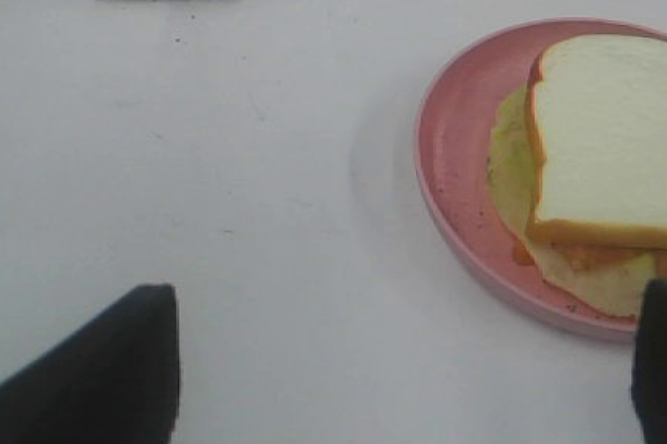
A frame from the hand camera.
fingers to the sandwich at column 628, row 156 forward along the approach axis ... 0.25 m
axial distance tip to the pink plate at column 448, row 167 ... 0.29 m
hand lateral shift for the pink plate at column 448, row 167 ... right: 0.03 m
